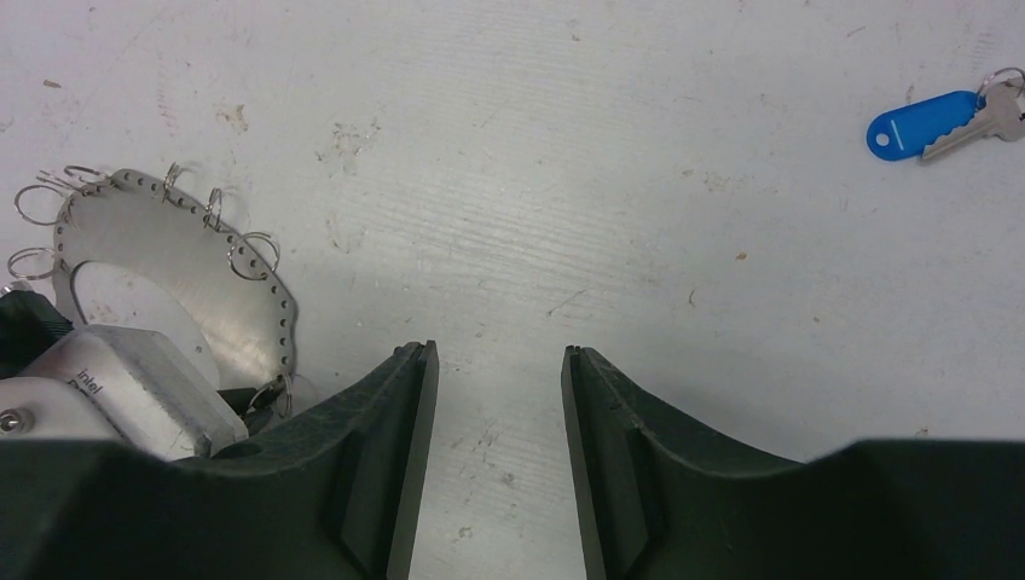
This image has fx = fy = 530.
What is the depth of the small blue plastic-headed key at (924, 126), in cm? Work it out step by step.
Actual size ~ 1.9 cm
Endpoints: (917, 102), (930, 144)
Apparent size = sqrt((930 - 917)**2 + (144 - 102)**2) = 44 px
Distance = focal length * actual size / apparent size = 530 * 1.9 / 44 = 22.9 cm
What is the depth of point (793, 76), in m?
0.240
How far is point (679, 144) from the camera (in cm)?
24.7
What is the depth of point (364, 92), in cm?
27.3
